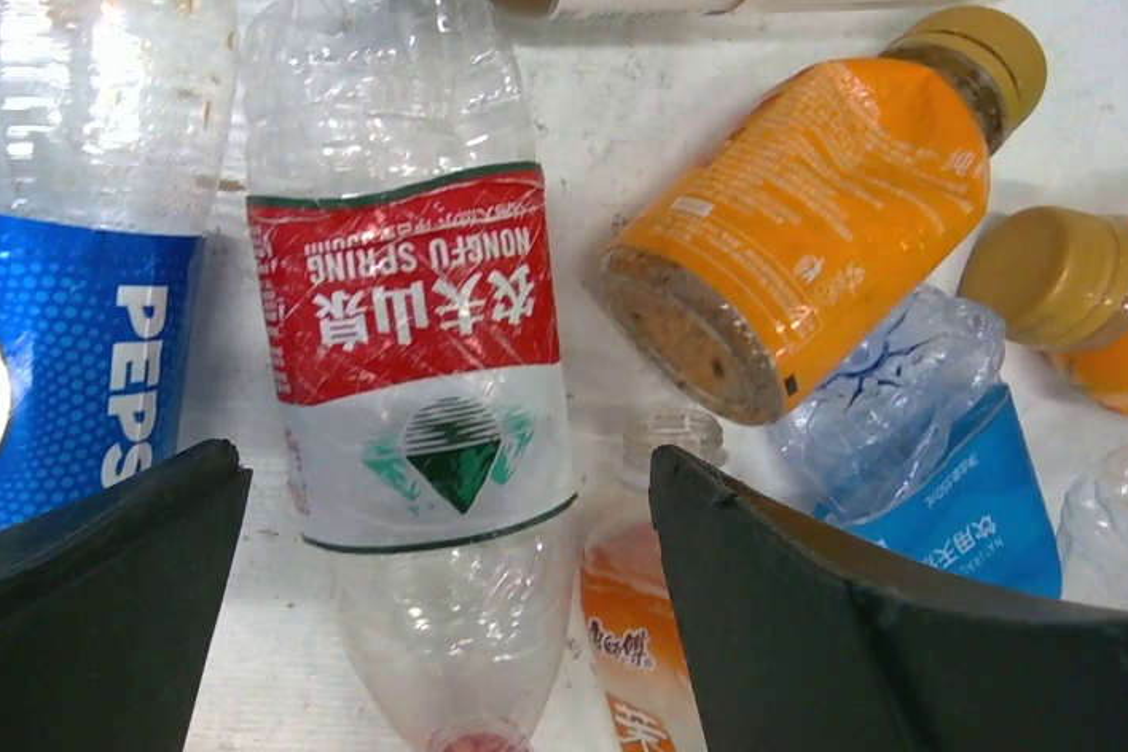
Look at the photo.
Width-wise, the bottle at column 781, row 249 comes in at 6 cm.
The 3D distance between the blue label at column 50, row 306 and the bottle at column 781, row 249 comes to 15 cm.
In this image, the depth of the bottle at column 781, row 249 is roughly 15 cm.
